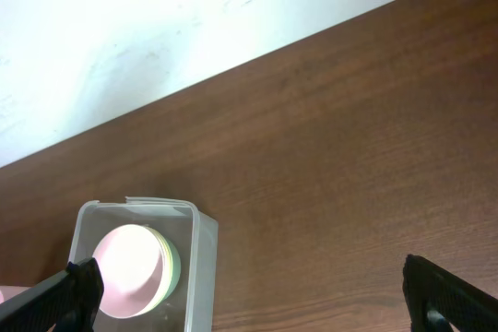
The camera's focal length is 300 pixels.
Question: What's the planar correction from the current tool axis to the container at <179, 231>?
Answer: left 10.6 cm; down 21.9 cm

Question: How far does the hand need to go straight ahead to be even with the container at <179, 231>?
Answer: 31.3 cm

